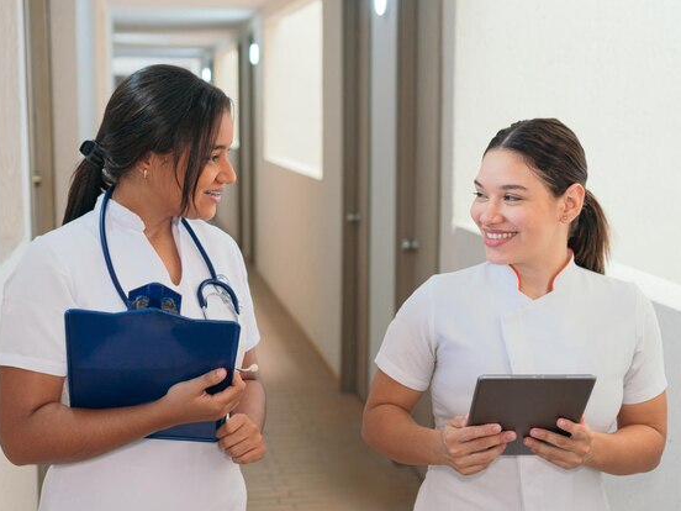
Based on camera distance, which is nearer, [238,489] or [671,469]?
[238,489]

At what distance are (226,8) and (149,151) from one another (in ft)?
32.4

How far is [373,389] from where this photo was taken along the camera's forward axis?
2043mm

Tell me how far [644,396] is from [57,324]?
3.63 feet

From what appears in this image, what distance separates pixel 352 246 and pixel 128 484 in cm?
502

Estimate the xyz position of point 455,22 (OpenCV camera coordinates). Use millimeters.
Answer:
(479, -965, 4189)

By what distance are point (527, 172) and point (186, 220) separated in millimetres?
652

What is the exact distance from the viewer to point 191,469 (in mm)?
1780

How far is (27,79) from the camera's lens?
4.64 meters

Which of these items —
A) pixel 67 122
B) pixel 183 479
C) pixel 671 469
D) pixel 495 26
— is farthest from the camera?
pixel 67 122

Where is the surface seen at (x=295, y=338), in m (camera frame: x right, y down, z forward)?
(-0.38, 0.70, 8.44)

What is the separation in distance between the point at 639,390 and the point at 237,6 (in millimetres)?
9732

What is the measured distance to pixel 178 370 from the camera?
65.6 inches

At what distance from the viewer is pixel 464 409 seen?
191cm

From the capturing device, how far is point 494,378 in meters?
1.68

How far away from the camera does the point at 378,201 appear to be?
6.04 meters

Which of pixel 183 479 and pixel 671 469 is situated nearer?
pixel 183 479

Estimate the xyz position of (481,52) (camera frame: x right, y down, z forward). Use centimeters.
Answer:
(58, -84, 415)

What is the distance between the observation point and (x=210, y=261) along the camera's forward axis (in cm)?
187

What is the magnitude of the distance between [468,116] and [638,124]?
2.23ft

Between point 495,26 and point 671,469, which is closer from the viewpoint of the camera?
point 671,469

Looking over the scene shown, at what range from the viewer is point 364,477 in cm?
498

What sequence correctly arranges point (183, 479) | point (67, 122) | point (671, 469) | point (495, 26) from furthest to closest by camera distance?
point (67, 122), point (495, 26), point (671, 469), point (183, 479)
